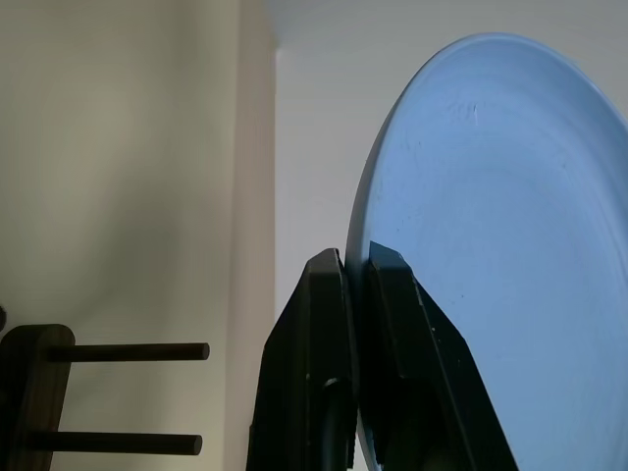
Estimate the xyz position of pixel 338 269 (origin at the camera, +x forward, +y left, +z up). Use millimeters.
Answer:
(79, -6, -7)

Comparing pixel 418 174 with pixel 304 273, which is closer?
pixel 304 273

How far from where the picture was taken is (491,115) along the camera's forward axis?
0.15 metres

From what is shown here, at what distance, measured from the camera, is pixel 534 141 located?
161 mm

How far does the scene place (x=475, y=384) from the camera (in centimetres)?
6.2

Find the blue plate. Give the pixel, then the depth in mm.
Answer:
[490, 245], 139 mm

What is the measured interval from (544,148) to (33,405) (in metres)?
0.25

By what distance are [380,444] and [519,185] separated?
0.412 feet

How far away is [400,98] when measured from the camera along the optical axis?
0.11 meters

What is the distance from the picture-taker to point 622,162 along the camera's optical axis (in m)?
0.18

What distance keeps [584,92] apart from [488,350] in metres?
0.12

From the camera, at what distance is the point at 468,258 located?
133 mm

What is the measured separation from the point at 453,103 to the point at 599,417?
13.7 cm

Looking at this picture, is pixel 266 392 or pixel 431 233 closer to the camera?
pixel 266 392

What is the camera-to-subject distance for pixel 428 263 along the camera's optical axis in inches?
4.88

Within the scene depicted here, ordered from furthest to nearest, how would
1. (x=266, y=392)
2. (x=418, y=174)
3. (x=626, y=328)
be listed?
(x=626, y=328)
(x=418, y=174)
(x=266, y=392)

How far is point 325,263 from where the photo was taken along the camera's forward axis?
0.268 ft

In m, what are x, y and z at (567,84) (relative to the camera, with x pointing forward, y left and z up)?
(0.164, -0.111, 0.065)
